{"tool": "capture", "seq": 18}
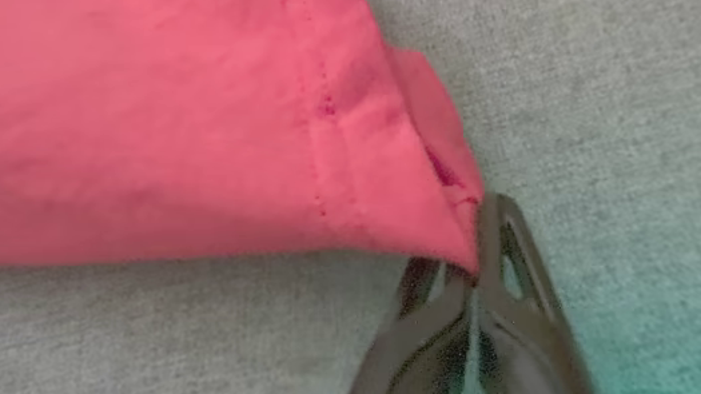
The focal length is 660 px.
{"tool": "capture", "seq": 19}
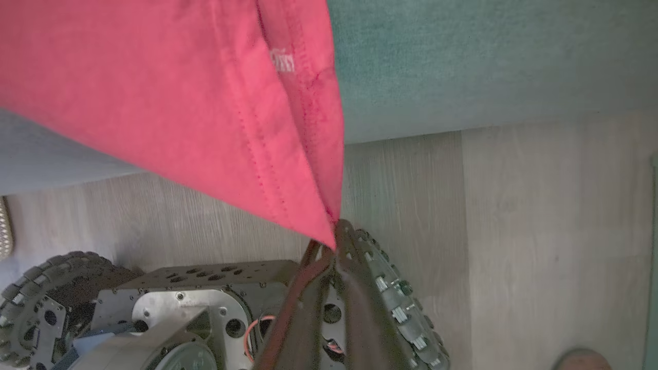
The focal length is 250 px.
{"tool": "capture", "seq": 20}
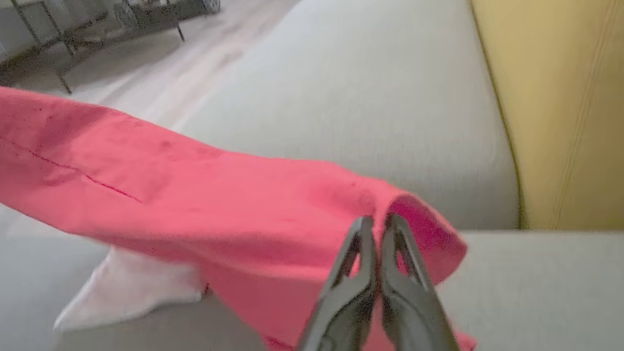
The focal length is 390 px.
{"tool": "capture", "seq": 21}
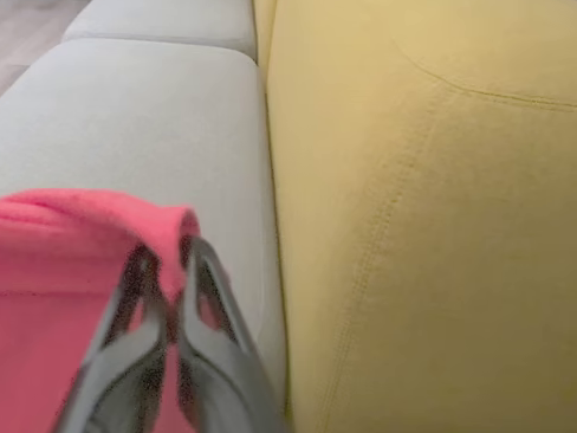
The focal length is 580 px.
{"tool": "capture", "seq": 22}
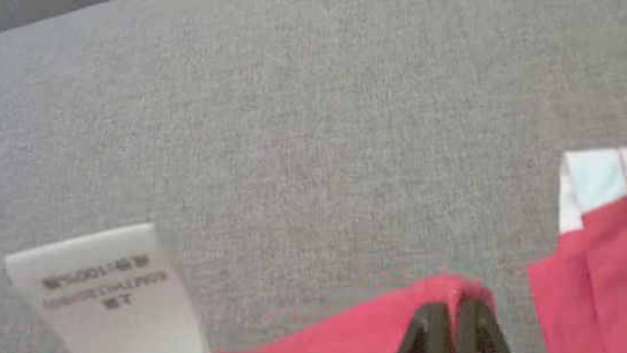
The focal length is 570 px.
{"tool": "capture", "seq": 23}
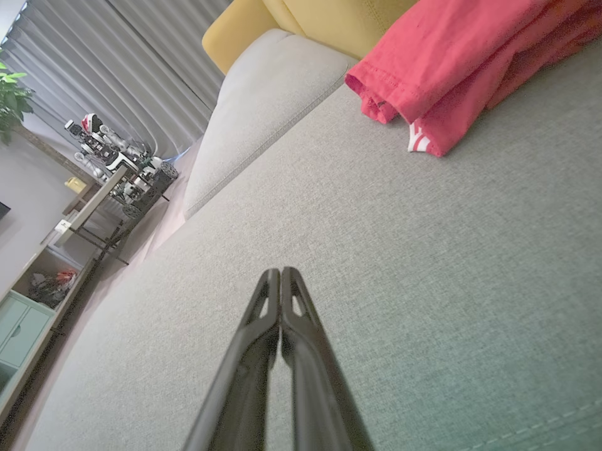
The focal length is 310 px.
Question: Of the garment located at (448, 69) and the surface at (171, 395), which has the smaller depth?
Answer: the garment located at (448, 69)

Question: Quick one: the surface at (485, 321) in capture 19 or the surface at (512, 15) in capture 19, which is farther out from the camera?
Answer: the surface at (485, 321) in capture 19

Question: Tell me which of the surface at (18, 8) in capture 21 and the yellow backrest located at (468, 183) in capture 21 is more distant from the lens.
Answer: the surface at (18, 8) in capture 21

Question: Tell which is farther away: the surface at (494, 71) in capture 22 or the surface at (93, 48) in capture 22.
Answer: the surface at (93, 48) in capture 22

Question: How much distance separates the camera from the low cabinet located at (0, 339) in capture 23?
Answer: around 163.8 cm

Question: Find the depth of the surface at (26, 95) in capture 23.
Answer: around 283.6 cm

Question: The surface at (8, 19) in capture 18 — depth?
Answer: around 18.5 cm

